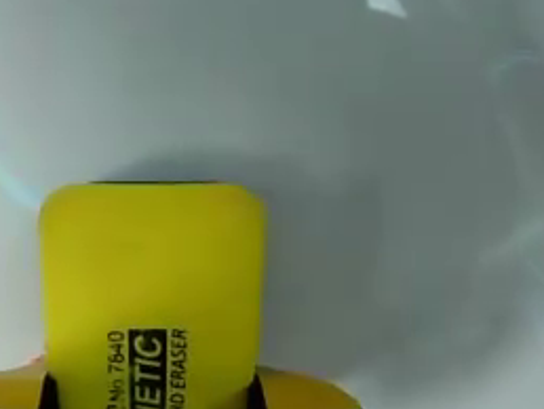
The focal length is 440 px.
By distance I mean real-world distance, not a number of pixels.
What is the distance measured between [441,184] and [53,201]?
0.383ft

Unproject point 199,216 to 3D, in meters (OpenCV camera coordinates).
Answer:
(-0.014, 0.002, 0.084)

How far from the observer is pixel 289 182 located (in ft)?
0.413

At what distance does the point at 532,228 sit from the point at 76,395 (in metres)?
0.164

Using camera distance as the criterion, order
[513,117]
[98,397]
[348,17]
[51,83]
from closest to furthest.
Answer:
1. [98,397]
2. [51,83]
3. [348,17]
4. [513,117]

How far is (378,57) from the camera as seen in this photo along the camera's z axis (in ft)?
0.432

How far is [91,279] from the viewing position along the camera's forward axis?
8.0 centimetres

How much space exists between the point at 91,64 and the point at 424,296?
0.411ft

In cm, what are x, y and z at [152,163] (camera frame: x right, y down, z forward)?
(-3.2, -1.1, 11.5)

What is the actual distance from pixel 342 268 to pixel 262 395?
5.3cm

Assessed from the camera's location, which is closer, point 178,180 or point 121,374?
point 121,374

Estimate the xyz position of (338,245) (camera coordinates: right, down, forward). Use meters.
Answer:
(0.020, 0.012, 0.131)

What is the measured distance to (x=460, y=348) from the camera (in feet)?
0.485

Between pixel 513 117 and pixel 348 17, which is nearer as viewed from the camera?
pixel 348 17

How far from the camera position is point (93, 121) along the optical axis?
110mm

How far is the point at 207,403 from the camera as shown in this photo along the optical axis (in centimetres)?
8.8

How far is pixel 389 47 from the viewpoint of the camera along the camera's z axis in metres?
0.133

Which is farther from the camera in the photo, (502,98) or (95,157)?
(502,98)

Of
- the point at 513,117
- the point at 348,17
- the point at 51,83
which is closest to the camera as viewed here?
the point at 51,83

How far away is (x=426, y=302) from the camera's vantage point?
141 mm

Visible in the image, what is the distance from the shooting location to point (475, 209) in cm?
14.5

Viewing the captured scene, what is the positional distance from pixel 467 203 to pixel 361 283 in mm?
47

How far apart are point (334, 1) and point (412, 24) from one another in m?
0.029
